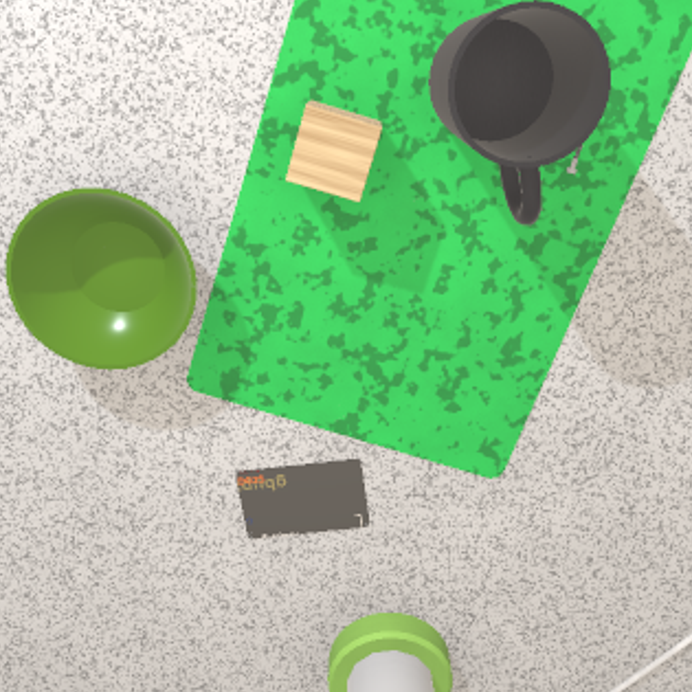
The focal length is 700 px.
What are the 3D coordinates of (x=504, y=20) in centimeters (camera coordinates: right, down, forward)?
(8.7, -18.0, 36.9)

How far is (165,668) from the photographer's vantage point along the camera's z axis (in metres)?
0.56

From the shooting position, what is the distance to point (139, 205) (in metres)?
0.39

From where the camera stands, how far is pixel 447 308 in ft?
1.44

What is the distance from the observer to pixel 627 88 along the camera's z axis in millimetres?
385

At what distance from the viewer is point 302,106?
1.288 ft

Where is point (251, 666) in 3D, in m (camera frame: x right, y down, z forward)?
(-0.070, 0.237, 0.554)

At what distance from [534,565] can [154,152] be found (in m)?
0.38

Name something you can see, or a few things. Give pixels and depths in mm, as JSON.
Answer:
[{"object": "bowl", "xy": [102, 277], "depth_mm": 432}, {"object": "mug", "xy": [521, 91], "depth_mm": 383}, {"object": "cube", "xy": [335, 150], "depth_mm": 362}, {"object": "card", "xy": [304, 499], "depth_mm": 496}]

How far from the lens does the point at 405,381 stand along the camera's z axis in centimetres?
46.0

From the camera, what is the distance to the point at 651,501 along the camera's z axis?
0.49 meters

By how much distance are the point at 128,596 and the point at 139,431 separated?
0.14m

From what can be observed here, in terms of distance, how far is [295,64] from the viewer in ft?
1.26

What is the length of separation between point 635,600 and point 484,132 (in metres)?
0.36
